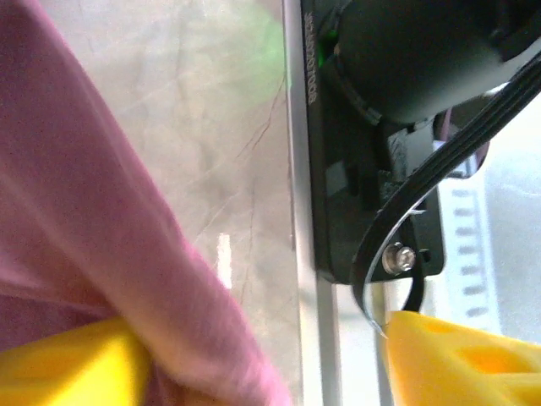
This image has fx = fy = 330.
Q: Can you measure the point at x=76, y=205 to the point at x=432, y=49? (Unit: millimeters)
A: Approx. 120 mm
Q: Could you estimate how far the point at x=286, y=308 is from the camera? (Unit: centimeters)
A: Approx. 12.9 cm
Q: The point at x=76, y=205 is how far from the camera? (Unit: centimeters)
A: Approx. 9.5 cm
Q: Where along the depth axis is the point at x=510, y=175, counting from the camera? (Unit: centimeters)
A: Approx. 21.1 cm
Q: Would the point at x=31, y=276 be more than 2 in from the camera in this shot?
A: Yes
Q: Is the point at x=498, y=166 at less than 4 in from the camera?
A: No
